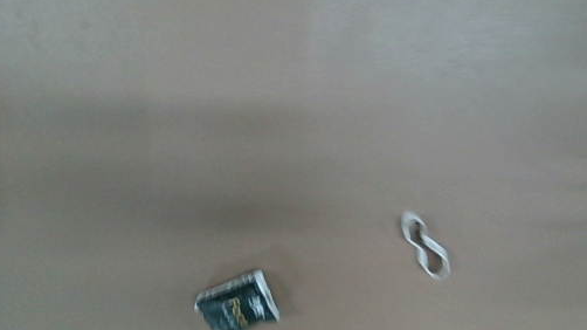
From the image, the width of the black wrapper is estimated at 5.2cm.
The black wrapper has a depth from the camera of 45.9cm.
